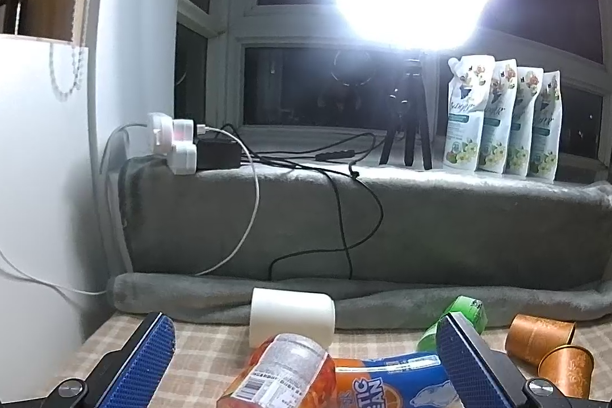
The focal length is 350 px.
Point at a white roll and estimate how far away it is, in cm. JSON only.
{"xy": [276, 311], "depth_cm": 37.6}
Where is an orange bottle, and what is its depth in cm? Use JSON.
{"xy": [285, 385], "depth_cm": 25.2}
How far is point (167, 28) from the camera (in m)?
0.62
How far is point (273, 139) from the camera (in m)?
1.17
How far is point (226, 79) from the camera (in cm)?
108.8
